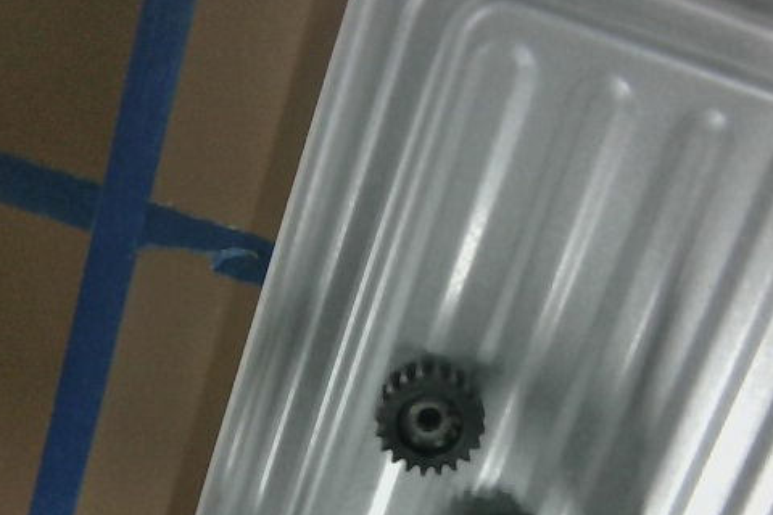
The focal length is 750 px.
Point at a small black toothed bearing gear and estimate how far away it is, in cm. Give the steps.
Pixel: (432, 411)
Opposite edges: (408, 365), (448, 465)
Size in the image = √((448 - 408)² + (465 - 365)²) = 108 px
Real size ≈ 2.0 cm
Distance = focal length × real size / size in the image = 750 × 2.0 / 108 = 13.9 cm
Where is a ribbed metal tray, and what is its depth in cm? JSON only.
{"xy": [617, 182], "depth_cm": 14.2}
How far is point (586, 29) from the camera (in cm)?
13.7
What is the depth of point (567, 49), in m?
0.14
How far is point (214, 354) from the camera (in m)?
0.15
